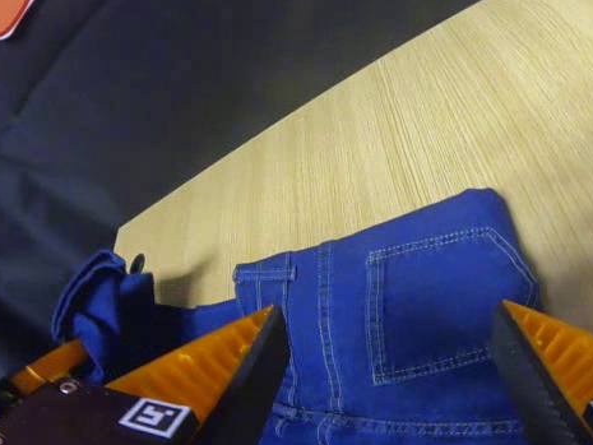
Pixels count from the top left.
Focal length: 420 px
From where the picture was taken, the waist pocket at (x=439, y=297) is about 0.235 metres away.
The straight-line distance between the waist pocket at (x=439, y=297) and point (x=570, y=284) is 0.090 metres.
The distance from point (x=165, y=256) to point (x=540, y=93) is 0.587 metres.
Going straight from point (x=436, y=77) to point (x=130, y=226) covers 0.663 metres.
